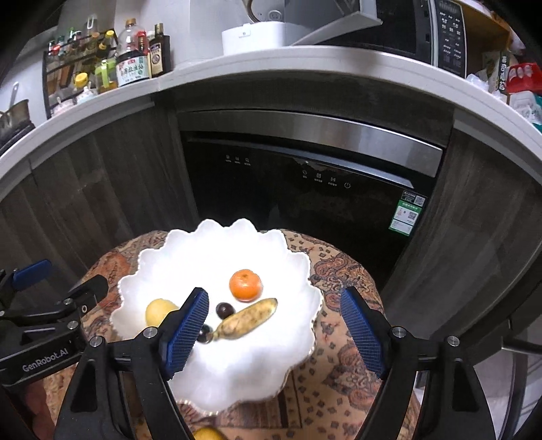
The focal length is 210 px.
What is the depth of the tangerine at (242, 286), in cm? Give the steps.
True span ~ 4.6 cm
Edges: (231, 292), (260, 279)
Apparent span = sqrt((260 - 231)**2 + (292 - 279)**2) = 32 px
Depth = focal length * true span / apparent span = 210 * 4.6 / 32 = 30.2 cm
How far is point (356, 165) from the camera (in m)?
0.32
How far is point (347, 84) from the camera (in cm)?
24.1
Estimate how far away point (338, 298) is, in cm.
30.1
